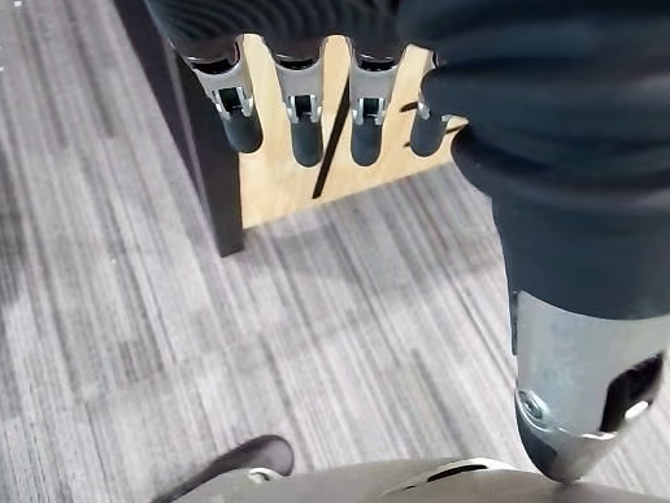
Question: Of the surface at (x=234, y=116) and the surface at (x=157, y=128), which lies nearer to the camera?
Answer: the surface at (x=234, y=116)

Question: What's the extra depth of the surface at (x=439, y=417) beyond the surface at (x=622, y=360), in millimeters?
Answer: 478 mm

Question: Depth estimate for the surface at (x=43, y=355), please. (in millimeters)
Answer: 505 mm

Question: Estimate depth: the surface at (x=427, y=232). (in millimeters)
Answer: 674 mm

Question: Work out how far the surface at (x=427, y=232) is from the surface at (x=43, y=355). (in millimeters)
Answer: 580 mm

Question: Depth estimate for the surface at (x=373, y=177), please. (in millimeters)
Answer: 619 mm

